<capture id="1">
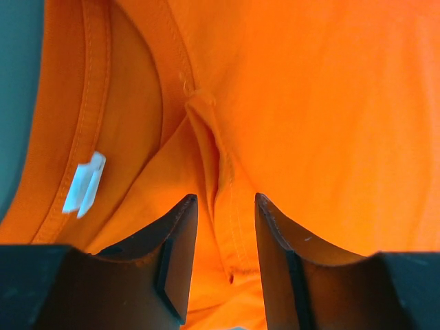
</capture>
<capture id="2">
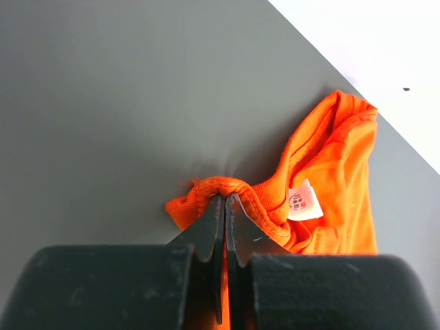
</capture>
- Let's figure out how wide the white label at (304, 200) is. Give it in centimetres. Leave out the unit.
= 1.9
